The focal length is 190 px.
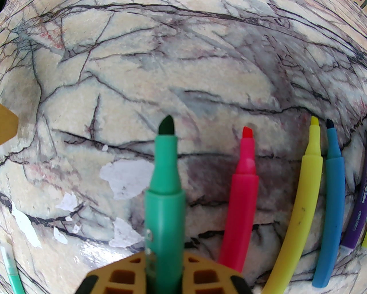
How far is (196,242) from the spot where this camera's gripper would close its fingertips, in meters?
0.020

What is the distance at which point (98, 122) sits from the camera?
12.3 cm

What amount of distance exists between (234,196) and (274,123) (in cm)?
5.2

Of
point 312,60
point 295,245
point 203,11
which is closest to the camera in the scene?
point 295,245

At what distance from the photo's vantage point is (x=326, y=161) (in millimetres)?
88

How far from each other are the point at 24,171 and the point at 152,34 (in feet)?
0.505

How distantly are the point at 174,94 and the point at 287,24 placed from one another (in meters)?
0.124

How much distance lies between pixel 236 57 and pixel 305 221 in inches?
4.40

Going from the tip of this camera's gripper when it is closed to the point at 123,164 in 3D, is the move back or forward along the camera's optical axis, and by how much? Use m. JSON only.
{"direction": "forward", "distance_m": 0.025}

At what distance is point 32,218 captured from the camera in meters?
0.123

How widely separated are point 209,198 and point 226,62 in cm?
8.7

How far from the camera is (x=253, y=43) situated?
0.112 metres

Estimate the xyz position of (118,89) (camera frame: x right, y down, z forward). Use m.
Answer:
(-0.032, -0.040, 0.124)

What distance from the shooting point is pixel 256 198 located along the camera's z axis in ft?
0.292

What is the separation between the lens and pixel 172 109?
0.377ft

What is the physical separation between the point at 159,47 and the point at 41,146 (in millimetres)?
119

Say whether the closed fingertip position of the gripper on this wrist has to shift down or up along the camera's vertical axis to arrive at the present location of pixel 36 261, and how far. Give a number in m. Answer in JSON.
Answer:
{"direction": "down", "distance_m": 0.052}

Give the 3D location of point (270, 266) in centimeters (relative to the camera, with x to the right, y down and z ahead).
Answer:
(6.7, 7.4, 8.9)

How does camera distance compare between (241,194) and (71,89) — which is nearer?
(241,194)

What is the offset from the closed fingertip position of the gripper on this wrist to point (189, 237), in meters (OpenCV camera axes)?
(0.012, 0.002, 0.012)

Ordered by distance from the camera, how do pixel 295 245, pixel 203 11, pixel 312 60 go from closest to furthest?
pixel 295 245
pixel 312 60
pixel 203 11

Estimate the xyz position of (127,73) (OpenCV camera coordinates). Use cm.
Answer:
(-2.7, -5.2, 12.5)

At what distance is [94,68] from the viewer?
0.131 m

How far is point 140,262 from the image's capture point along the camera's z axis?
0.072m

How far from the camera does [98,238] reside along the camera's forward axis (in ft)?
0.364

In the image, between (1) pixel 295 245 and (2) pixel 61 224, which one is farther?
(2) pixel 61 224

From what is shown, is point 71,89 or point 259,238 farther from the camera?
point 71,89
